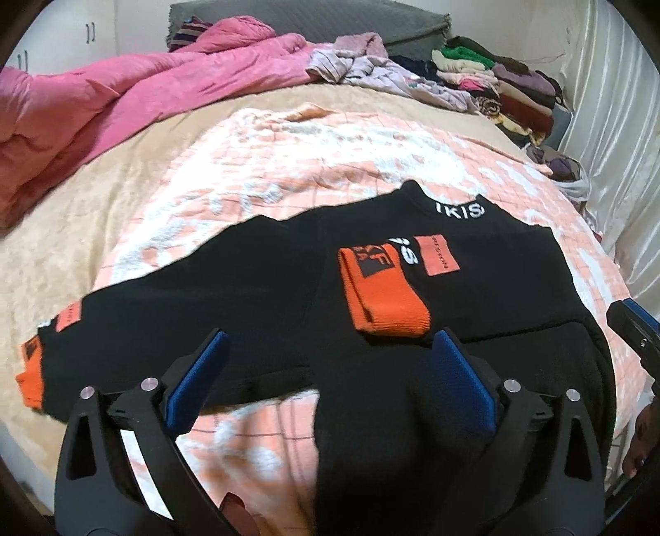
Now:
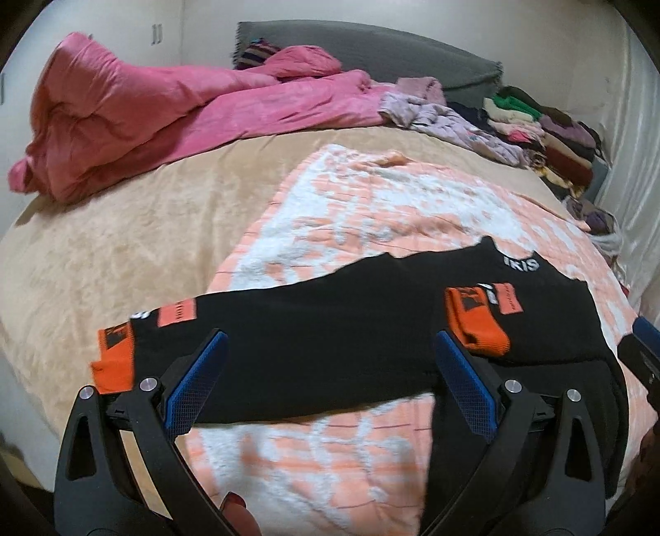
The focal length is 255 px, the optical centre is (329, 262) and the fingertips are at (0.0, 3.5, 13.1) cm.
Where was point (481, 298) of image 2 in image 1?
[391, 258]
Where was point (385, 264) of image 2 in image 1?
[258, 229]
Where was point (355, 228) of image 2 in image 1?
[235, 193]
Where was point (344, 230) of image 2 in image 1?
[221, 197]
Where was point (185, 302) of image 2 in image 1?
[75, 304]
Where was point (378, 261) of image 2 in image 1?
[249, 226]
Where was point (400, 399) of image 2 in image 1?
[265, 402]
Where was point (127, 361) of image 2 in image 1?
[37, 370]
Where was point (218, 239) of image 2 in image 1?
[109, 233]
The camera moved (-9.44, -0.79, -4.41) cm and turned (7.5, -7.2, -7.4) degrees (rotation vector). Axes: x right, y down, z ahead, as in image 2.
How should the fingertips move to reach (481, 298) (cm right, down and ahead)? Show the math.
Match in image 1: (391, 258)
Lens distortion: too large to triangulate
Depth ≈ 25.1 cm
Right of the camera ≈ 17.3 cm
Down from the camera ≈ 4.0 cm
From the fingertips = (right, down, depth) − fingertips = (17.3, 4.0, 25.1) − (0.0, 3.5, 13.1) = (17.3, 0.5, 12.0) cm
Between the fingers? no
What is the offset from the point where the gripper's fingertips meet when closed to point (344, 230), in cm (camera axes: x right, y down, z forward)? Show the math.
Match in image 1: (221, 197)
Lens distortion: too large to triangulate
Depth ≈ 31.8 cm
Right of the camera = (x − centre x) × depth ÷ focal length = (344 − 329) × 31.8 ÷ 255 = 1.9 cm
Down from the camera = (y − centre y) × depth ÷ focal length = (230 − 262) × 31.8 ÷ 255 = -4.0 cm
From the fingertips = (right, down, depth) − fingertips = (1.9, -4.0, 31.8) − (0.0, 3.5, 13.1) = (1.9, -7.5, 18.7) cm
Between the fingers? no
